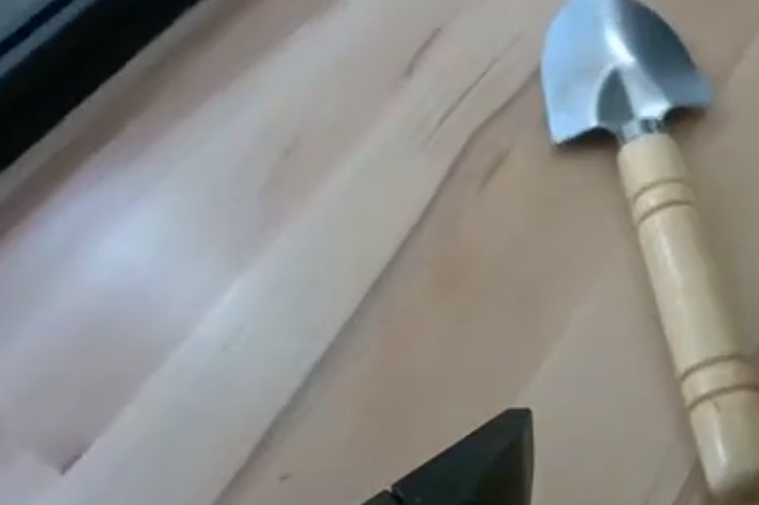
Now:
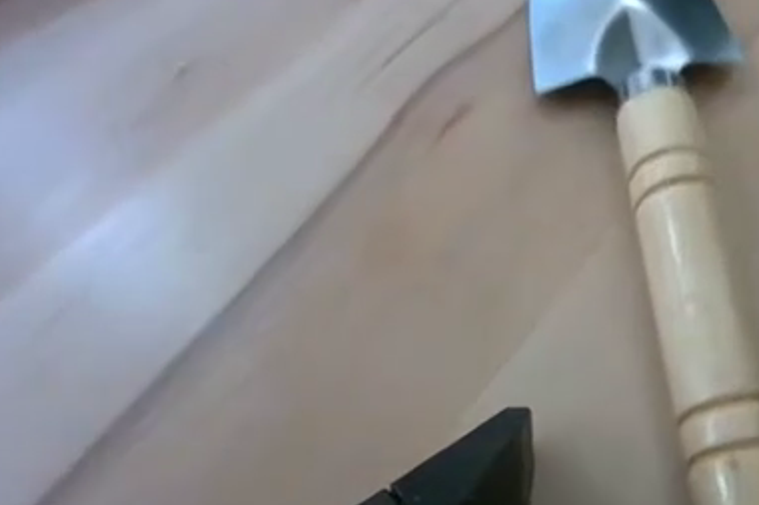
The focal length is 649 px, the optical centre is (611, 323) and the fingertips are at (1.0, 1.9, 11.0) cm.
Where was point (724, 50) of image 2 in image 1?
[695, 96]
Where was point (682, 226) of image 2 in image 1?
[672, 239]
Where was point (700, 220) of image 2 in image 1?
[685, 234]
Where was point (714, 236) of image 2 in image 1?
[697, 245]
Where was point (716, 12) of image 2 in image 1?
[689, 62]
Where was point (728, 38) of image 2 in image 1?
[698, 85]
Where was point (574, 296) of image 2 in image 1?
[593, 305]
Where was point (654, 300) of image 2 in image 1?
[656, 298]
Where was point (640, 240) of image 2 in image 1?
[642, 253]
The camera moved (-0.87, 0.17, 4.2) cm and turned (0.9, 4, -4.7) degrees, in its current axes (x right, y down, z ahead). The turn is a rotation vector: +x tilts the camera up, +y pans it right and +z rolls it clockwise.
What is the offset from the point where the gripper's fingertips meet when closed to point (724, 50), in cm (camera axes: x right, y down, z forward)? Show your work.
Match in image 1: (695, 96)
Lens distortion: small
Without the rotation = (695, 96) rotated by (-0.9, -4, 4.7) degrees = (667, 115)
Parallax in y = 115 - 50 = 65 px
Pixels from centre = 115 - 323 = -208 px
Depth = (focal length × move down - pixels from centre × move ahead) / parallax = (649 × 0.17 - (-208) × 4.2) / 65 = (110.33 - (-873.6)) / 65 = 983.93 / 65 = 15.1 cm
Right of the camera = (x - centre x) × depth / focal length = (724 - 611) × 15.1 / 649 = 2.6 cm
Down from the camera = (y - centre y) × depth / focal length = (50 - 323) × 15.1 / 649 = -6.4 cm
From the fingertips = (right, down, depth) - fingertips = (2.6, -6.4, 15.1) - (1.0, 1.9, 11.0) = (1.6, -8.3, 4.1) cm
Between the fingers? no
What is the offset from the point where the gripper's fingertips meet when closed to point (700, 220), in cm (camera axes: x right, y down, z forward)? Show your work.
Match in image 1: (685, 234)
Lens distortion: small
Without the rotation = (685, 234) rotated by (-0.9, -4, 4.7) degrees = (646, 249)
Parallax in x = 646 - 700 = -54 px
Pixels from centre = 646 - 611 = 35 px
Depth = (focal length × move right - pixels from centre × move ahead) / parallax = (649 × (-0.87) - 35 × 4.2) / (-54) = (-564.63 - 147) / (-54) = -711.63 / (-54) = 13.2 cm
Right of the camera = (x - centre x) × depth / focal length = (700 - 611) × 13.2 / 649 = 1.8 cm
Down from the camera = (y - centre y) × depth / focal length = (220 - 323) × 13.2 / 649 = -2.1 cm
From the fingertips = (right, down, depth) - fingertips = (1.8, -2.1, 13.2) - (1.0, 1.9, 11.0) = (0.8, -4.0, 2.2) cm
Between the fingers? no
